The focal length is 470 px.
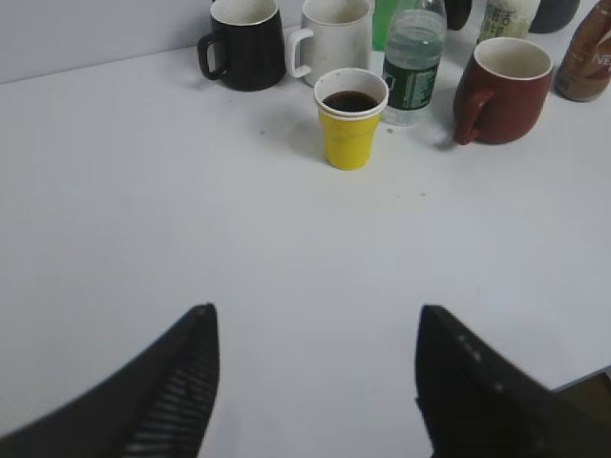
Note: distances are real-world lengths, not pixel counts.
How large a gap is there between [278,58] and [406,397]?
0.413m

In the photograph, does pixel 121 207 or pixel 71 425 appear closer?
pixel 71 425

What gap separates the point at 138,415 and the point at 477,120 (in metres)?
0.489

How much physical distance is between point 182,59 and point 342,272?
1.308ft

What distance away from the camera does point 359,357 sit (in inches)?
14.13

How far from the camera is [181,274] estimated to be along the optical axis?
41.1 cm

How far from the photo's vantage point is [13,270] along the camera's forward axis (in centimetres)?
41.7

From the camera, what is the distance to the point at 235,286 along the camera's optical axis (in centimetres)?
40.2

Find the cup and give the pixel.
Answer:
[350,116]

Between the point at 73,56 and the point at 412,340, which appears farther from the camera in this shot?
the point at 73,56

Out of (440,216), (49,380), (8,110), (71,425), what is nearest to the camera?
(71,425)

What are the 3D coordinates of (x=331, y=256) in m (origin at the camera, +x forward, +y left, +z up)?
(0.421, -0.024, -0.039)

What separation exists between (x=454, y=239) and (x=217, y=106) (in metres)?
0.319

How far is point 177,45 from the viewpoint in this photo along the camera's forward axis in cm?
65.5

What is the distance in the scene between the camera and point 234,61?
56.1 cm

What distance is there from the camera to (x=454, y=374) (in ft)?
0.308

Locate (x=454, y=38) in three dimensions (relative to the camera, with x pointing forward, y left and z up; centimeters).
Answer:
(65.7, -20.7, 24.2)

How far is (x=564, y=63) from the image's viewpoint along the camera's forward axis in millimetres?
552
